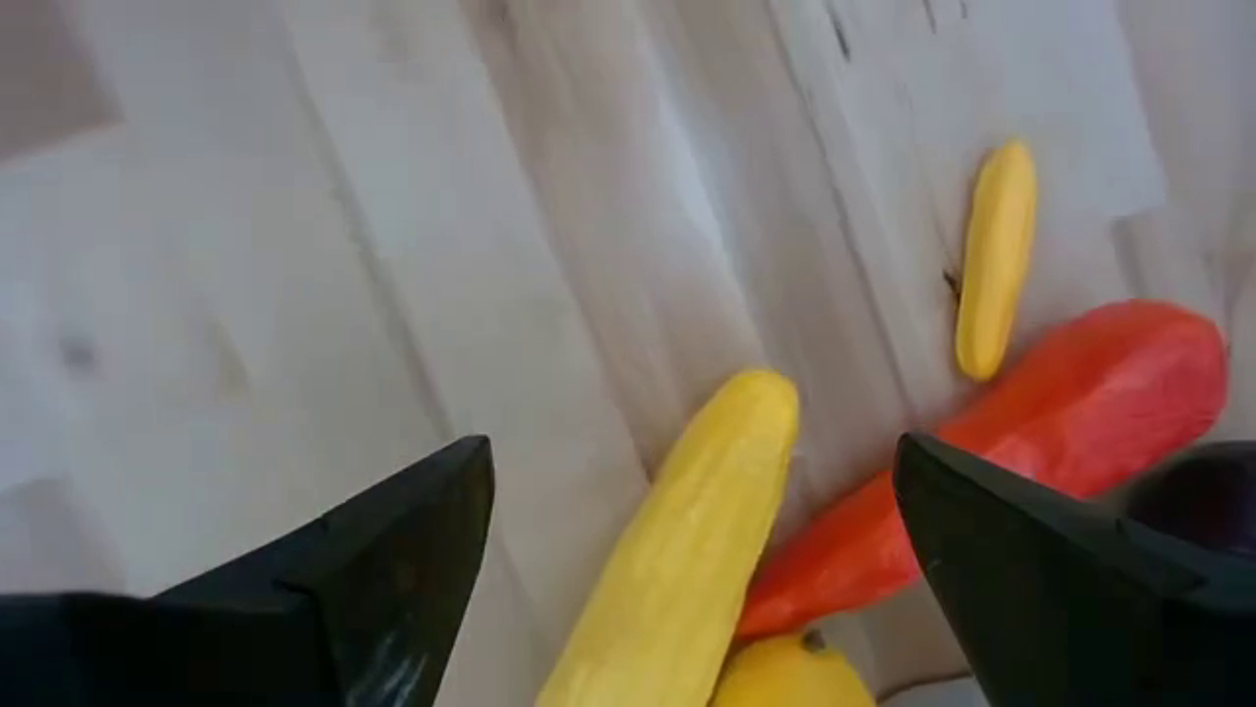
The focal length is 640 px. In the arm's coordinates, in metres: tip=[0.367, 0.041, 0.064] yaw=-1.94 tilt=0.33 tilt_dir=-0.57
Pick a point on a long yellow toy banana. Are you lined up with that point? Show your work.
Long yellow toy banana: pixel (691, 527)
Spot straight below the gripper: (655, 416)
Gap right in the picture ≈ 0.006 m
Gap up in the picture ≈ -0.022 m
Picture right, in the arm's axes = (cos(yaw), sin(yaw)) = (cos(-1.94), sin(-1.94)) = (-0.361, -0.933)
Picture up, in the arm's axes = (-sin(yaw), cos(yaw)) = (0.933, -0.361)
Move = gap right · picture right + gap up · picture up = 0.006 · (-0.361, -0.933) + (-0.022) · (0.933, -0.361) = (-0.023, 0.002) m
Target = tip + move = (0.367, 0.041) + (-0.023, 0.002) = (0.344, 0.043) m
Length of the move = √((-0.023)² + 0.002²) = 0.023 m
Lined up (within 0.02 m)? 0.023 ≥ 0.02, so no
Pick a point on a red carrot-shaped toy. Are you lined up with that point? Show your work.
Red carrot-shaped toy: pixel (1021, 442)
Spot straight below the gripper: (655, 416)
Gap right in the picture ≈ 0.092 m
Gap up in the picture ≈ -0.004 m
Picture right, in the arm's axes = (cos(yaw), sin(yaw)) = (cos(-1.94), sin(-1.94)) = (-0.361, -0.933)
Picture up, in the arm's axes = (-sin(yaw), cos(yaw)) = (0.933, -0.361)
Move = gap right · picture right + gap up · picture up = 0.092 · (-0.361, -0.933) + (-0.004) · (0.933, -0.361) = (-0.037, -0.084) m
Target = tip + move = (0.367, 0.041) + (-0.037, -0.084) = (0.330, -0.043) m
Length of the move = √((-0.037)² + (-0.084)²) = 0.092 m
Lined up (within 0.02 m)? 0.092 ≥ 0.02, so no
